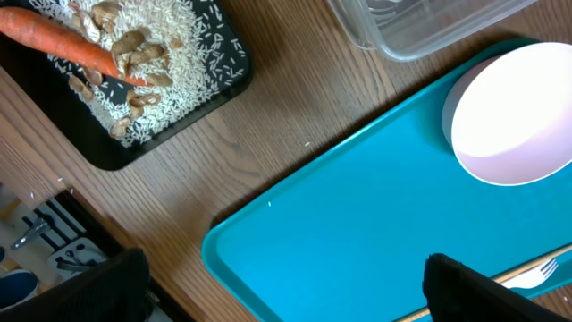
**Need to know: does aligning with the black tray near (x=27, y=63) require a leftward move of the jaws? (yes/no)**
yes

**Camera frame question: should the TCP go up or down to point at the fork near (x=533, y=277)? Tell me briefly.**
Go down.

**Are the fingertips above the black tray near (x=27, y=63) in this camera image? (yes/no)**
No.

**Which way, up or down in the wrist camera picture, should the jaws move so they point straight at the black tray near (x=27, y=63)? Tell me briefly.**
Up, in the image.

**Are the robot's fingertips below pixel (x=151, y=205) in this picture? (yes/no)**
Yes.

